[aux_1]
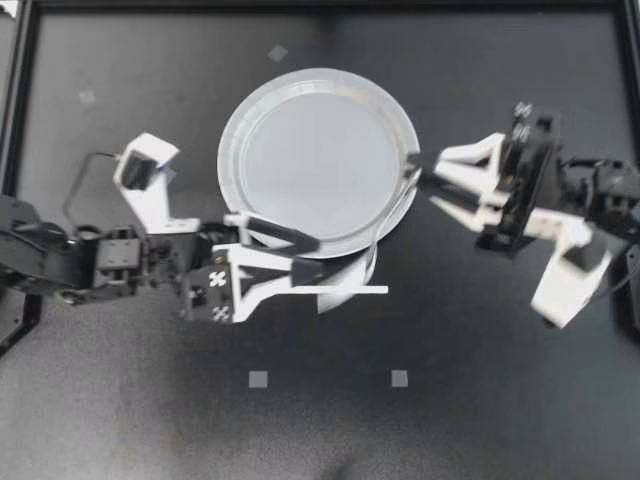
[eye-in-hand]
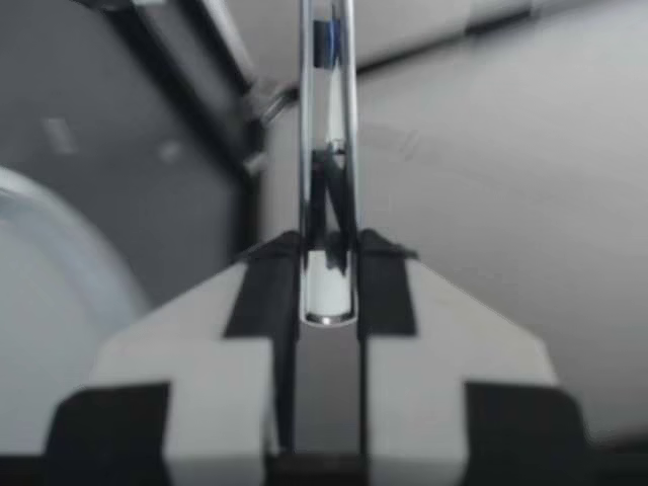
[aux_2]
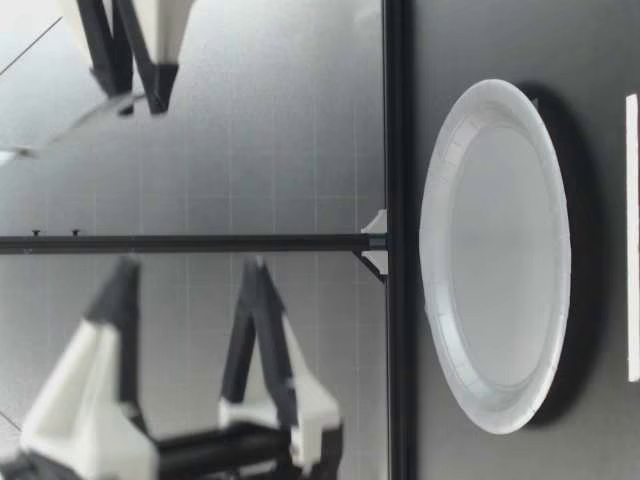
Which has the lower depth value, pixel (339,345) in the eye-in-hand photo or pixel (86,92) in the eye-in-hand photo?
pixel (86,92) in the eye-in-hand photo

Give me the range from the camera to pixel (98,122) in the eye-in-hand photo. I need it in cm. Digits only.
55.6

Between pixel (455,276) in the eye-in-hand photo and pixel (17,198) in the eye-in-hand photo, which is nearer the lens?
pixel (17,198) in the eye-in-hand photo

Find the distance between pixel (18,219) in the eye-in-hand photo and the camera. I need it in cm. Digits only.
41.8

